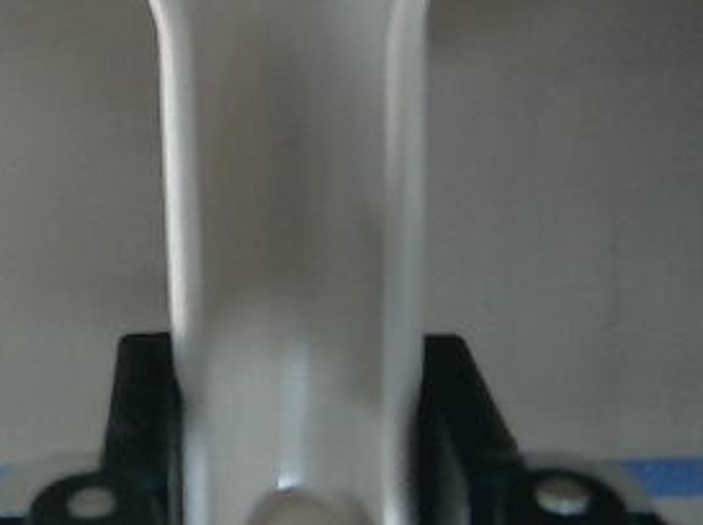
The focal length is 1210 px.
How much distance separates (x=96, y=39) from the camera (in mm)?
217

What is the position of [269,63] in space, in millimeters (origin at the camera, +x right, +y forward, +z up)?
(-11, 156, 26)

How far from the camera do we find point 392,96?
0.151 meters

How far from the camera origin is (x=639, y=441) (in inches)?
10.29

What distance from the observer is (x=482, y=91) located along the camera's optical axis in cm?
22.4

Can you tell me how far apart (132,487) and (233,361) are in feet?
0.154

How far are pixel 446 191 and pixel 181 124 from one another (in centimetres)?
9.0

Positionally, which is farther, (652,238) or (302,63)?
(652,238)

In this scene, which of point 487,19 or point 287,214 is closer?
point 287,214

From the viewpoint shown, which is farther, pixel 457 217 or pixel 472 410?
pixel 457 217

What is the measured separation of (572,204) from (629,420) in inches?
2.01

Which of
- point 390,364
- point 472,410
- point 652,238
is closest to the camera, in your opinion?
point 472,410

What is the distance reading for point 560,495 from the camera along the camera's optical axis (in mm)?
117

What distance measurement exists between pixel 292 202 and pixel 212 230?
0.037 ft

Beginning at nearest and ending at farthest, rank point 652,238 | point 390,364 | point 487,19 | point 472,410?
1. point 472,410
2. point 390,364
3. point 487,19
4. point 652,238

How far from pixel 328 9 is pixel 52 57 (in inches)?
3.30

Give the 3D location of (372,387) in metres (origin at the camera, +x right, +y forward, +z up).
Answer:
(0.002, 0.160, -0.016)

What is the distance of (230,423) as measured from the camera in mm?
162

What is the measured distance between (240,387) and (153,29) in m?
0.084

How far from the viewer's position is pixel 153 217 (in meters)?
0.236

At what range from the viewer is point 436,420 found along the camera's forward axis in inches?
5.60

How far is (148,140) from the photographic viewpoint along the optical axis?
8.99 inches

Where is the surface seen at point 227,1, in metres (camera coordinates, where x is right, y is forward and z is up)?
(-0.016, 0.154, 0.034)
